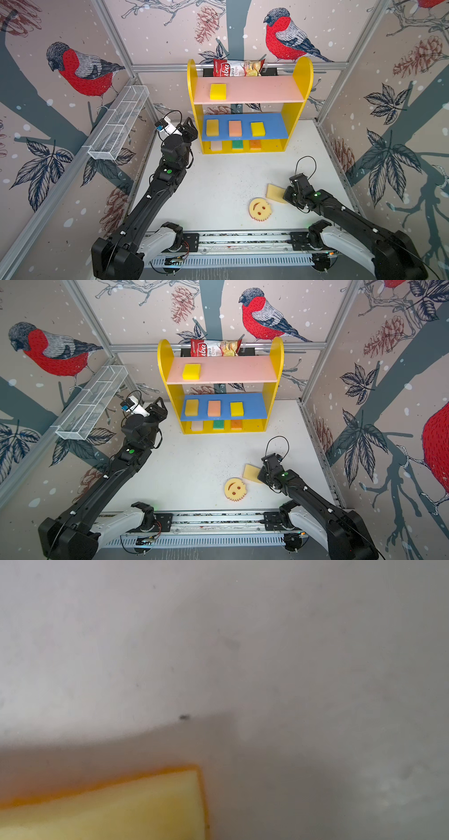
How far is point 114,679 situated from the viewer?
9.7 cm

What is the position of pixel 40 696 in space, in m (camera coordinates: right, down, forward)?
(-0.068, -0.001, 0.102)

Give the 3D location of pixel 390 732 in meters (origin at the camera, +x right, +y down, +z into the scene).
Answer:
(0.042, 0.008, 0.085)

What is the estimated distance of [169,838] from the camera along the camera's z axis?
8.5 cm

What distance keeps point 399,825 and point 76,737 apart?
0.335 ft

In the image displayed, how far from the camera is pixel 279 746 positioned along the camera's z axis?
0.299 ft

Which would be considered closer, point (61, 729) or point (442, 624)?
point (442, 624)

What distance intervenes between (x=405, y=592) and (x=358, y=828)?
6.0 cm

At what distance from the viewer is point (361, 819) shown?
8.9 centimetres

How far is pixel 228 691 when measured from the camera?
0.09 metres

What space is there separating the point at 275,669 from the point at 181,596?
1.37 inches

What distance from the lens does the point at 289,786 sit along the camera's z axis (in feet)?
0.30

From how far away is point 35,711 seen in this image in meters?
0.10

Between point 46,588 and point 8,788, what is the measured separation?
7.5cm

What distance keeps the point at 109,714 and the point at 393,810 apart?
8.8 cm

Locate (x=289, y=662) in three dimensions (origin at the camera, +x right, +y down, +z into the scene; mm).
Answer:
(17, -10, 89)

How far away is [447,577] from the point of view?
81 millimetres

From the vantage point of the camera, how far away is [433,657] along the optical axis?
0.269 ft

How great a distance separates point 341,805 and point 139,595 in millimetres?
84
